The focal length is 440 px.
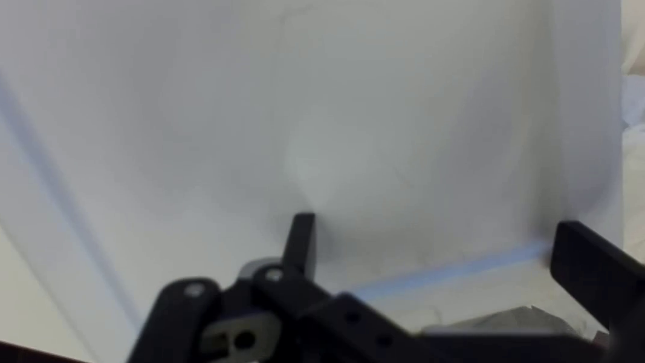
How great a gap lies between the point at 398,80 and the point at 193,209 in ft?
0.28

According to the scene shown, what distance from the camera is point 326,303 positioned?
0.10 metres

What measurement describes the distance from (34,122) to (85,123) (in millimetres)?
16

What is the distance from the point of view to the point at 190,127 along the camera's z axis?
0.15 meters

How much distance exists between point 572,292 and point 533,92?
0.07 metres

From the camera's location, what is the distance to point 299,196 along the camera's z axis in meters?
0.16

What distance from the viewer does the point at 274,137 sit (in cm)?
15.0

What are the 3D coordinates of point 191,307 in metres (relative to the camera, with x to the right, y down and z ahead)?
(-0.029, 0.028, 0.102)

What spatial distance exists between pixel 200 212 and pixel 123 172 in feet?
0.09

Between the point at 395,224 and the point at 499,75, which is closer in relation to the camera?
the point at 499,75

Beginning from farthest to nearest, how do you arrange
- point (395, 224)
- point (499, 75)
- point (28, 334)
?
1. point (28, 334)
2. point (395, 224)
3. point (499, 75)

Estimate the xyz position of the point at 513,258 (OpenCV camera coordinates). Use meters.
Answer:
(0.072, 0.029, 0.164)

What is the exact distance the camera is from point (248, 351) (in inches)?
4.62

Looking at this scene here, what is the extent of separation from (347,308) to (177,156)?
0.287ft

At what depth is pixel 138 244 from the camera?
0.544 ft

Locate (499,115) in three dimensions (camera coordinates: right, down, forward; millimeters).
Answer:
(59, -22, 146)

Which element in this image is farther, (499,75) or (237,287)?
(499,75)

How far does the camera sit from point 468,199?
0.516 ft

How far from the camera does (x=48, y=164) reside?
15.3cm

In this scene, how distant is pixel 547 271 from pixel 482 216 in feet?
0.11

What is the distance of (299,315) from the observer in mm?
96

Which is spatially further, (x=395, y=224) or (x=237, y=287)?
(x=395, y=224)

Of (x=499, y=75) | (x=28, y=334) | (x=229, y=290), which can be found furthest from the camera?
(x=28, y=334)
